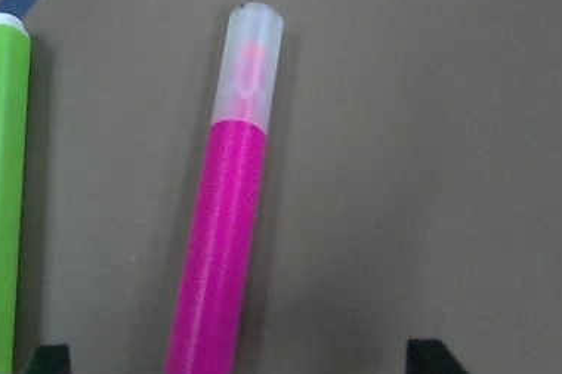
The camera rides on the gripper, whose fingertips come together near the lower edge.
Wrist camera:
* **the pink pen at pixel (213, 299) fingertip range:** 17 mm
